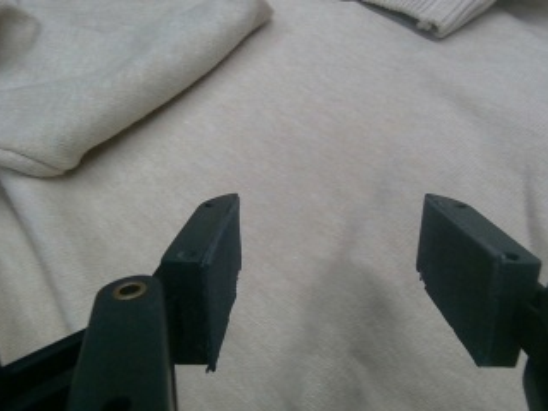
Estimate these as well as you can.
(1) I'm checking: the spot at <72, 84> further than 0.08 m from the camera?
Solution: yes
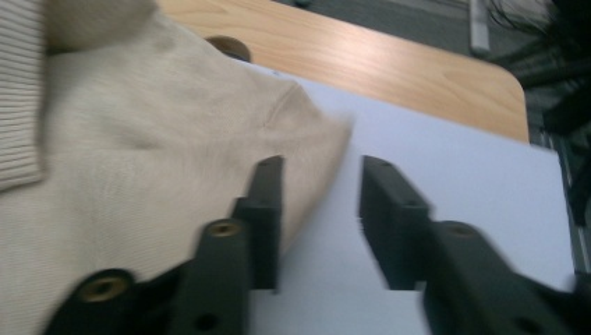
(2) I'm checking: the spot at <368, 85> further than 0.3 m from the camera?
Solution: no
